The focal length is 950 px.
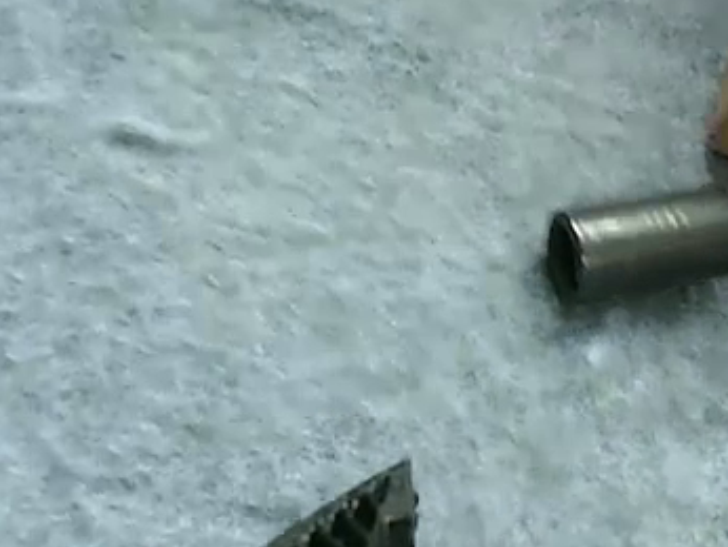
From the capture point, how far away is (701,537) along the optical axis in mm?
167

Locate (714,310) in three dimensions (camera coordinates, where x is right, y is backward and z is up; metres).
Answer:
(0.070, -0.184, -0.007)

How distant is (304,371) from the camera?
0.17m

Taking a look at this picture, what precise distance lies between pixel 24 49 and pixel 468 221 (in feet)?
0.29

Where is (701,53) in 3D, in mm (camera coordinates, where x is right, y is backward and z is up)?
(74, -206, 48)

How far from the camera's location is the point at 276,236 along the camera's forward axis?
180 millimetres

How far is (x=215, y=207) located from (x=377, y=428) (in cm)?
5.1

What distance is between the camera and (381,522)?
0.383 ft

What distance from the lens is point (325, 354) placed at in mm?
173

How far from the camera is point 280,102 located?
0.626ft

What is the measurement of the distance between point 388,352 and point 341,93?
0.177 ft

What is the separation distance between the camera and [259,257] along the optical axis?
0.586 feet

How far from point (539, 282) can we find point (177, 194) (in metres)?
0.07

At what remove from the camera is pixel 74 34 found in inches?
7.54

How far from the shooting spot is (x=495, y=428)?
171 millimetres

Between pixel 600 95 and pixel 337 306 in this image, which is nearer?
pixel 337 306

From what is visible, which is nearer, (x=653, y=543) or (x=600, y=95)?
(x=653, y=543)

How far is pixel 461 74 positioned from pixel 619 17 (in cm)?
4.0

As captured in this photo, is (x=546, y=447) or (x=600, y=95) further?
(x=600, y=95)

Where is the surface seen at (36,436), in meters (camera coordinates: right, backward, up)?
(-0.054, -0.163, -0.027)
